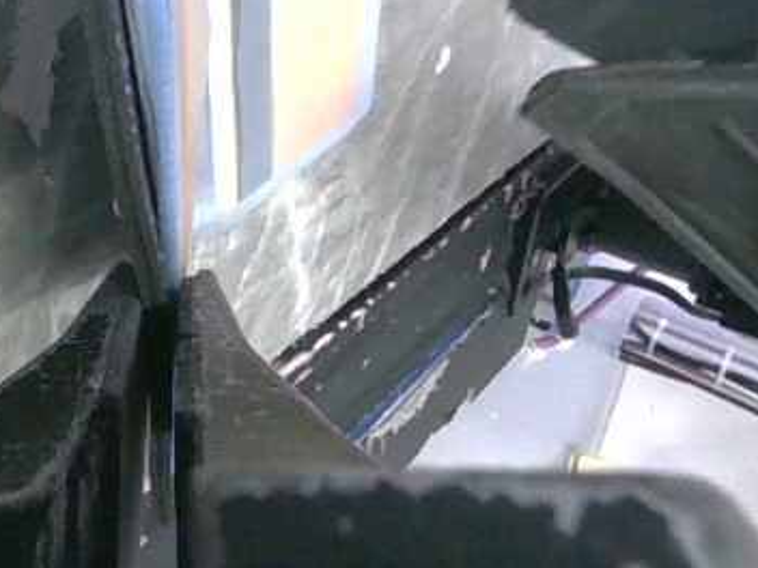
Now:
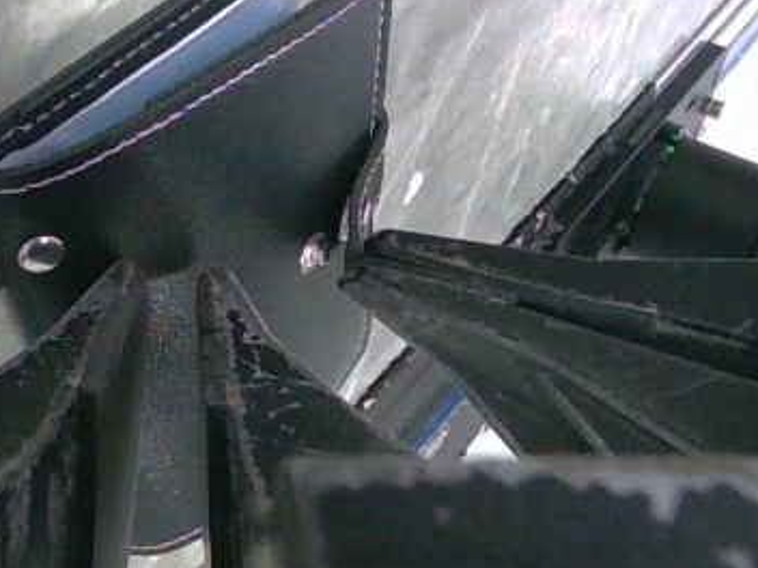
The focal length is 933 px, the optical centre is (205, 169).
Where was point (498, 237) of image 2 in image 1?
[495, 172]
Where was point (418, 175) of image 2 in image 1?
[447, 50]
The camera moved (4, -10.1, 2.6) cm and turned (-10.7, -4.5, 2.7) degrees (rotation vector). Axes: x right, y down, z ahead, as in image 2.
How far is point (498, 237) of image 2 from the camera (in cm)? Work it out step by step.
Match in image 1: (495, 172)
Lens distortion: small
Corrected for the turn = (495, 172) rotated by (10.7, 4.5, -2.7) degrees = (580, -23)
Disparity in y = -23 - 237 = -260 px
Pixels from centre = -23 - 169 = -192 px
Depth = (focal length · move down - pixels from centre · move ahead) / disparity = (933 · (-10.1) - (-192) · 2.6) / (-260) = (-9423.3 - (-499.2)) / (-260) = -8924.1 / (-260) = 34.3 cm
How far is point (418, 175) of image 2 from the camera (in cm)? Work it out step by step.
Match in image 1: (447, 50)
Lens distortion: small
Corrected for the turn = (447, 50) rotated by (10.7, 4.5, -2.7) degrees = (529, -153)
Disparity in y = -153 - 175 = -328 px
Pixels from centre = -153 - 169 = -322 px
Depth = (focal length · move down - pixels from centre · move ahead) / disparity = (933 · (-10.1) - (-322) · 2.6) / (-328) = (-9423.3 - (-837.2)) / (-328) = -8586.1 / (-328) = 26.2 cm
